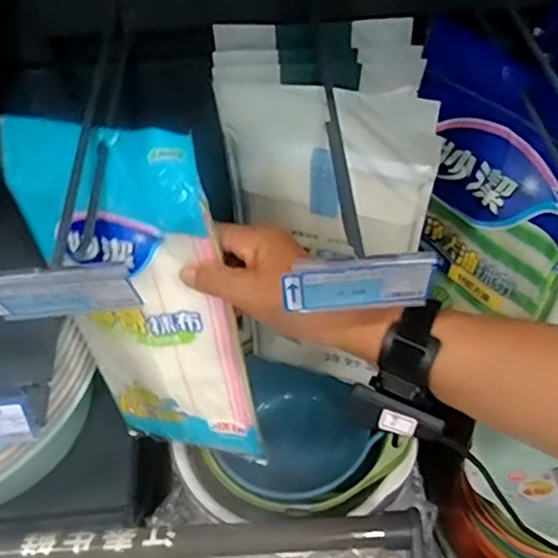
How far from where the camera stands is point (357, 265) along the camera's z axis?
1.123ft

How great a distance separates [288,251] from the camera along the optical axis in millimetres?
453

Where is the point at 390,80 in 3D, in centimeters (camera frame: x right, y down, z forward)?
(9.4, -16.6, 53.6)

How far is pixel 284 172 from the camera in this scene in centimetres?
52.2

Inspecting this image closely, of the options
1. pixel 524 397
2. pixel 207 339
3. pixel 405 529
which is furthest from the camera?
pixel 207 339

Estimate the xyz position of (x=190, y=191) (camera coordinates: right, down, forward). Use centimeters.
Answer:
(-6.1, -6.0, 44.3)

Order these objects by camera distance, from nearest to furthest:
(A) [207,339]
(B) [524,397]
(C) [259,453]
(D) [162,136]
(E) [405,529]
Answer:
(B) [524,397] < (D) [162,136] < (E) [405,529] < (A) [207,339] < (C) [259,453]

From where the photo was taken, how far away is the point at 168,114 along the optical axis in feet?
2.32

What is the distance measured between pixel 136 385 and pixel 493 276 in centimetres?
35.6

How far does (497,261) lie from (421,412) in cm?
19.9

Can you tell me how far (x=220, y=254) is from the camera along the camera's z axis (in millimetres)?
481

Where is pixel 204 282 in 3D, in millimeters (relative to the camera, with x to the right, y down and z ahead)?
(-56, 4, 478)

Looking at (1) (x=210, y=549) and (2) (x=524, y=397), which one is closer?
(2) (x=524, y=397)

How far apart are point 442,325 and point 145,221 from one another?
0.22 m

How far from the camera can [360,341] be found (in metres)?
0.43

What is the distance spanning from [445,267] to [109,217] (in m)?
0.33

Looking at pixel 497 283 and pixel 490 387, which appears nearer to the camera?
pixel 490 387

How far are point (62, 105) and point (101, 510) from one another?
17.31 inches

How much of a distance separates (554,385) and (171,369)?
33.9 centimetres

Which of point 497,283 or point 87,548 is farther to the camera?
point 497,283

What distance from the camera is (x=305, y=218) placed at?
54.8cm

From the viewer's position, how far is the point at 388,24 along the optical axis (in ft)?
1.85

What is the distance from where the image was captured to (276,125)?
0.50 meters
